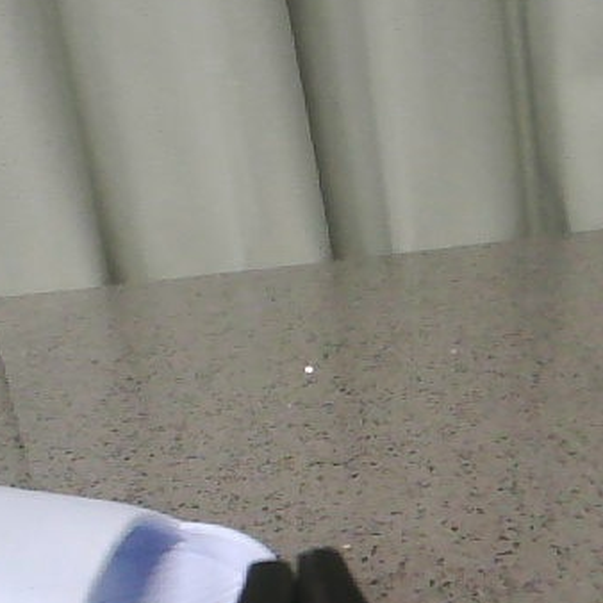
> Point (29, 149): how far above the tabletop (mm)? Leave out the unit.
102
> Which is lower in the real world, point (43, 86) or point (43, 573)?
point (43, 573)
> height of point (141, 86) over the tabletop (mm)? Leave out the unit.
131
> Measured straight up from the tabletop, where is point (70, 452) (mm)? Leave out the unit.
0
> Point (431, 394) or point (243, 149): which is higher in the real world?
point (243, 149)
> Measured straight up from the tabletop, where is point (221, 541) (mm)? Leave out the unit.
25
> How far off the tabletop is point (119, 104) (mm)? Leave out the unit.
121
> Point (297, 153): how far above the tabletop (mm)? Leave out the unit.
76
